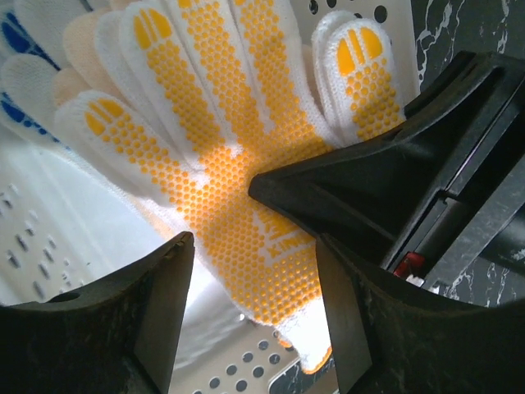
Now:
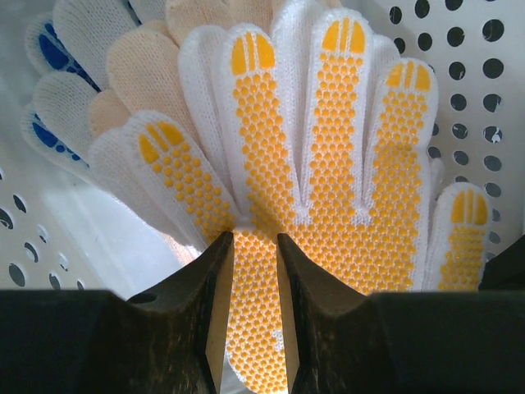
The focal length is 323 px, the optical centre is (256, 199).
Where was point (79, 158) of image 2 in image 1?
[45, 132]
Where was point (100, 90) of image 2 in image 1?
[60, 69]
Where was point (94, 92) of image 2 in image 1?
[55, 71]
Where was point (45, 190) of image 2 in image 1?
[15, 162]
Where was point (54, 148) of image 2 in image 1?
[22, 123]
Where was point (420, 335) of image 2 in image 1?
on the gripper
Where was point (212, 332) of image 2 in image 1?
on the gripper
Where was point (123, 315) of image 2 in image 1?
on the gripper
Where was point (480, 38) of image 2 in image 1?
[373, 20]
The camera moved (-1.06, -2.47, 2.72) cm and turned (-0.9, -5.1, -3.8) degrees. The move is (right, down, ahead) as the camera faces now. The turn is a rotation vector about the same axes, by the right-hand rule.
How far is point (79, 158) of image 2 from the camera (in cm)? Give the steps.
Match in image 1: (45, 132)
Lens distortion: small
With the camera's turn undone = (45, 132) rotated by (0.9, 5.1, 3.8) degrees = (88, 118)
Shift in y = 118 − 158 = -40 px
Pixels from centre = 118 − 199 = -81 px
Depth = (focal length × move down − pixels from centre × move ahead) ÷ shift = (323 × (-2.47) − (-81) × 2.72) ÷ (-40) = (-797.81 − (-220.32)) ÷ (-40) = -577.49 ÷ (-40) = 14.4 cm
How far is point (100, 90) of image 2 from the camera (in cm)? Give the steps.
Match in image 1: (60, 69)
Lens distortion: small
With the camera's turn undone = (60, 69) rotated by (0.9, 5.1, 3.8) degrees = (105, 58)
Shift in y = 58 − 90 = -32 px
Pixels from centre = 58 − 199 = -141 px
Depth = (focal length × move down − pixels from centre × move ahead) ÷ shift = (323 × (-2.47) − (-141) × 2.72) ÷ (-32) = (-797.81 − (-383.52)) ÷ (-32) = -414.29 ÷ (-32) = 12.9 cm
